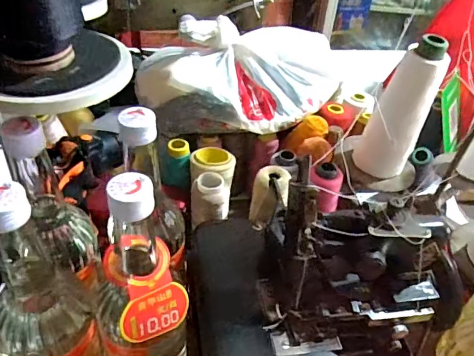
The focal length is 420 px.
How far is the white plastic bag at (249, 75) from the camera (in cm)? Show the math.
Endpoints: (134, 79), (338, 74)
Actual span ≈ 27.0 cm
Apparent span = sqrt((338 - 134)^2 + (79 - 74)^2) = 204 px
Depth = focal length * actual span / apparent span = 420 * 27.0 / 204 = 55.6 cm
